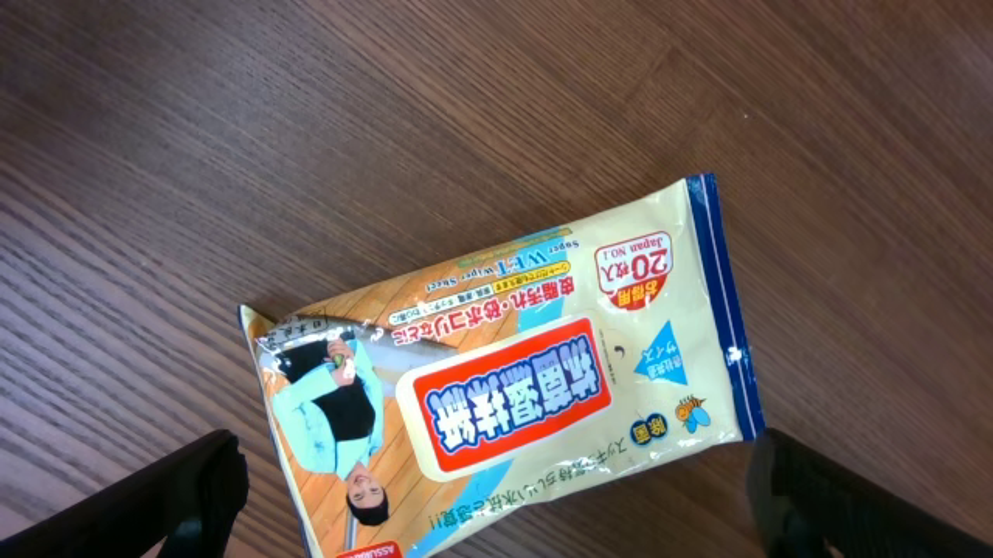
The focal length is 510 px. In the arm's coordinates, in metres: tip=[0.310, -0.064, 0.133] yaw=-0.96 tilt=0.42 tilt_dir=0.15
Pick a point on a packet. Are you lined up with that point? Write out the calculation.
Packet: at (529, 371)
Going straight down, the gripper lands at: (441, 340)
Offset right in the picture ≈ 0.037 m
Offset up in the picture ≈ -0.015 m
Picture right, in the arm's axes = (cos(yaw), sin(yaw)) = (cos(-0.96), sin(-0.96)) = (0.574, -0.819)
Picture up, in the arm's axes = (-sin(yaw), cos(yaw)) = (0.819, 0.574)
Move = offset right × picture right + offset up × picture up = 0.037 × (0.574, -0.819) + (-0.015) × (0.819, 0.574) = (0.009, -0.039) m
Goal = tip + move = (0.310, -0.064) + (0.009, -0.039) = (0.319, -0.103) m
Distance to move = √(0.009² + (-0.039)²) = 0.040 m
Lined up (within 0.02 m)? 0.040 ≥ 0.02, so no
